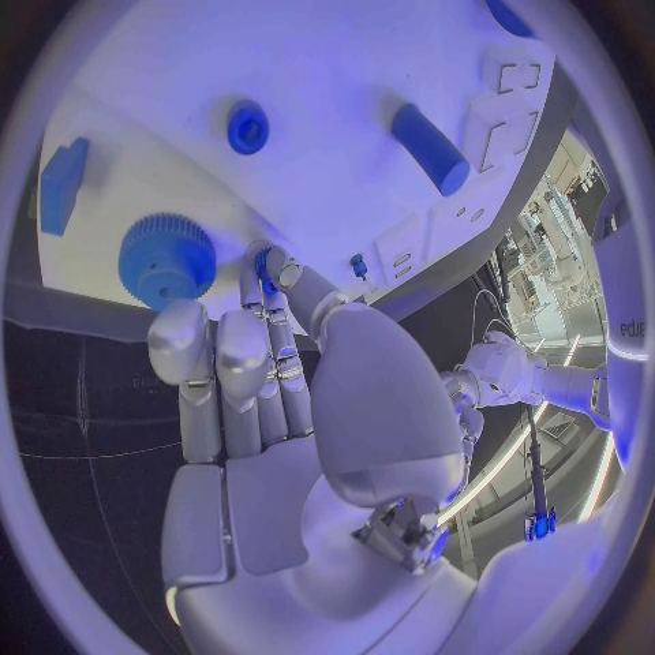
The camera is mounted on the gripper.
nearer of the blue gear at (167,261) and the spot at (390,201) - the blue gear at (167,261)
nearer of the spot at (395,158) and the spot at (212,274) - the spot at (395,158)
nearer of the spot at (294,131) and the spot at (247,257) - the spot at (294,131)
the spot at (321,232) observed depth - 12.2 cm
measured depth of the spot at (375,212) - 12.6 cm
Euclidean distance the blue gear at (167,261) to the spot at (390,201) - 14.8 cm
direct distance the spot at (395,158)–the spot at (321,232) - 6.2 cm
